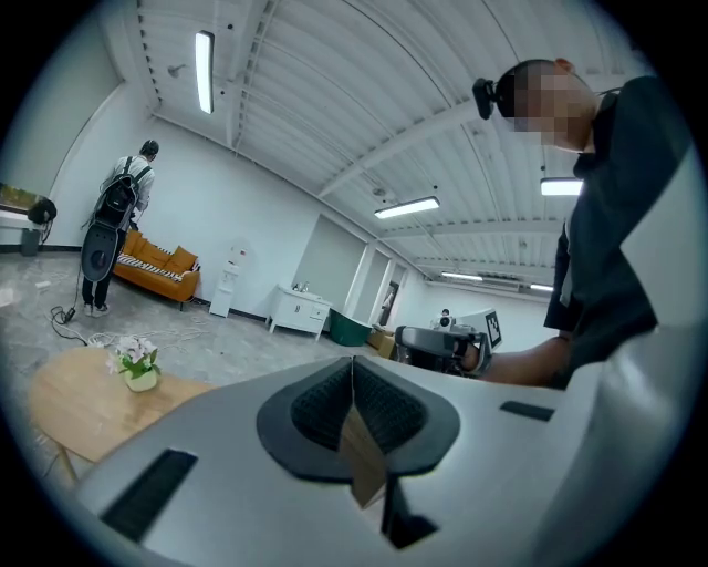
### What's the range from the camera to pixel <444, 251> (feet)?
12.8

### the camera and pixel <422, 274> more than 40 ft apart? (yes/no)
no

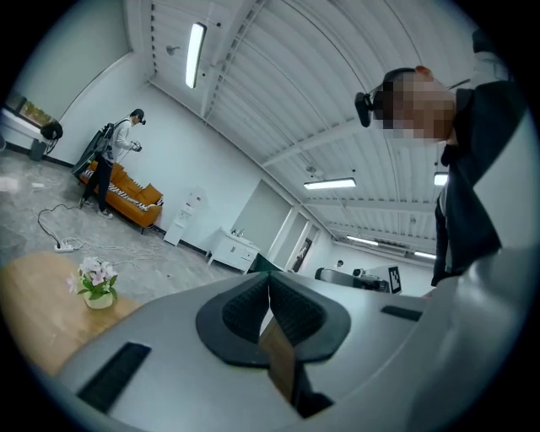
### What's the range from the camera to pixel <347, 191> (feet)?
9.2

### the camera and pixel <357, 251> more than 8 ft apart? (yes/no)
yes

